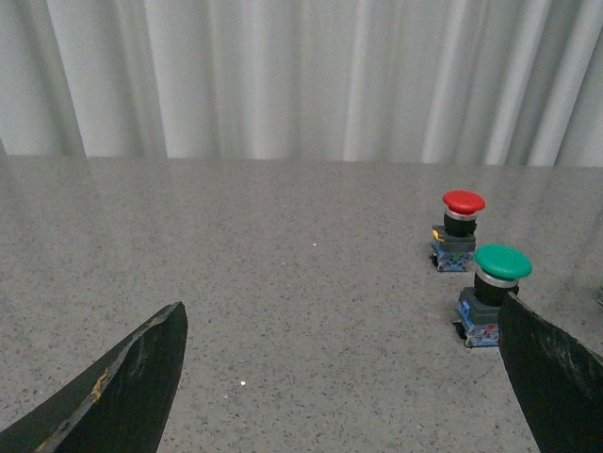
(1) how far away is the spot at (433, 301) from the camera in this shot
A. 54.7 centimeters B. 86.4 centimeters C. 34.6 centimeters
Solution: C
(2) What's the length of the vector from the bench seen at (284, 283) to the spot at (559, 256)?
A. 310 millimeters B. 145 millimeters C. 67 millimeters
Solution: A
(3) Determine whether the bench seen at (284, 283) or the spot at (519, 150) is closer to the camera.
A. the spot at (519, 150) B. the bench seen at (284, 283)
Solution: B
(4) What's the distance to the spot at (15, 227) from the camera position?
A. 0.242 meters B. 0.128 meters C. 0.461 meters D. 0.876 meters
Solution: C
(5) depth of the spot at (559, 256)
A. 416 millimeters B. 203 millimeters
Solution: A
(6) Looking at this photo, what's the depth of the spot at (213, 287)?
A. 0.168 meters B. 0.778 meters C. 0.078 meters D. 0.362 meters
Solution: D
